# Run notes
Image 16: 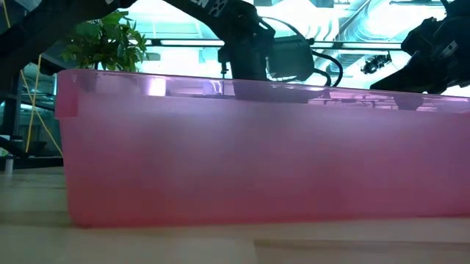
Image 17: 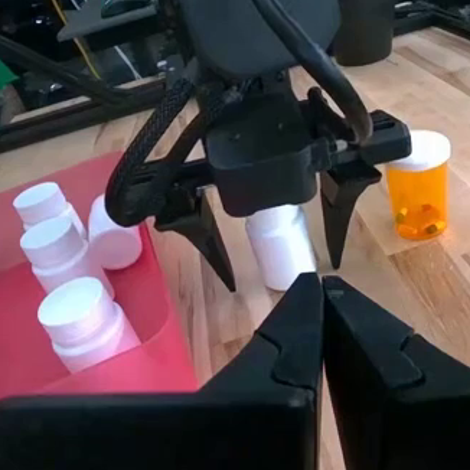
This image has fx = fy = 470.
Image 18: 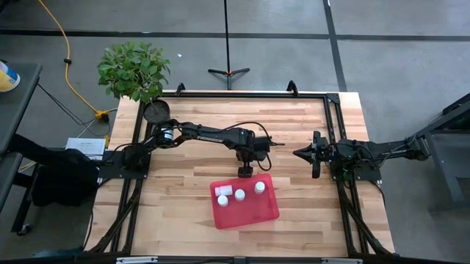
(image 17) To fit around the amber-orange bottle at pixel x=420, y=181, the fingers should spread 4.0 centimetres.
